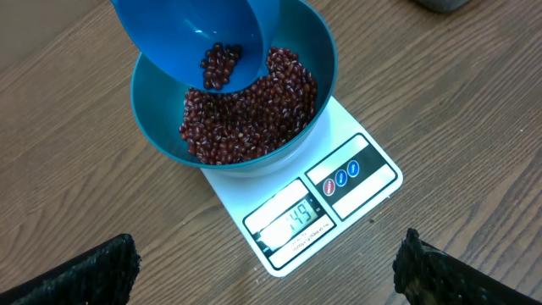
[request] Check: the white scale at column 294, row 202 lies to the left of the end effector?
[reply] No.
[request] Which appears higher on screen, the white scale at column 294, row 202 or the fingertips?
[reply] In the picture, the white scale at column 294, row 202 appears higher than the fingertips.
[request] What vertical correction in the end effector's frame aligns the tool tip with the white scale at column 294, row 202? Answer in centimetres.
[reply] The gripper's vertical error to the white scale at column 294, row 202, expressed in its own frame, is 8.1 cm down.
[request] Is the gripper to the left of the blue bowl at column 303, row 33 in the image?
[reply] Yes.
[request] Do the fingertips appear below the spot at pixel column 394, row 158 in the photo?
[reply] Yes.
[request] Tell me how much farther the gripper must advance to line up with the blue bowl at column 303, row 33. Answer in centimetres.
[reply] In the gripper's forward direction, the gap from the tips to the blue bowl at column 303, row 33 measures 19.9 cm.
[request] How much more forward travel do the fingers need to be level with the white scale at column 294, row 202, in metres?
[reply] The along-axis distance from the fingertips to the white scale at column 294, row 202 works out to 0.138 m.
